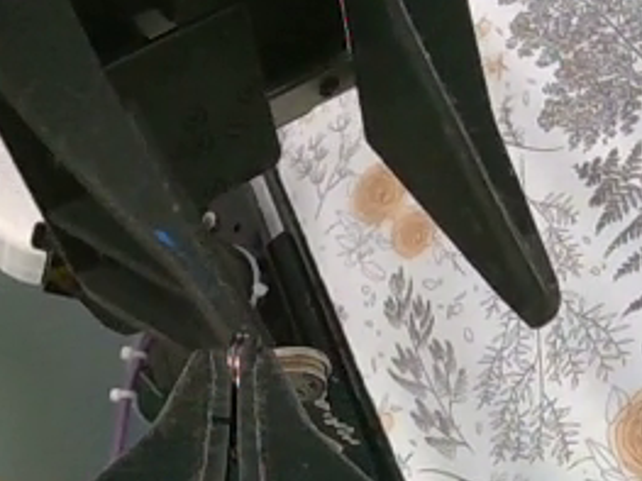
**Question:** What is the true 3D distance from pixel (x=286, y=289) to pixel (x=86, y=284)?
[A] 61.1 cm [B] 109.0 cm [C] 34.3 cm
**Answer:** C

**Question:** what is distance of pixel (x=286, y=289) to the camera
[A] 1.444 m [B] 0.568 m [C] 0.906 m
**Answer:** B

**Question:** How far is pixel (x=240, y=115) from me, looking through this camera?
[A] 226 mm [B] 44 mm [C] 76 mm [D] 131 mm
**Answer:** A

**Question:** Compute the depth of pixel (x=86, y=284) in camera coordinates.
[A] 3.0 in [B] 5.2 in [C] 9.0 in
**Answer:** C

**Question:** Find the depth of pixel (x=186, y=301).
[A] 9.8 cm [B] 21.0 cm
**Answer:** B

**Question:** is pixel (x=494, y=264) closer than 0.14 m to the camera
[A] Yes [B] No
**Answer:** B

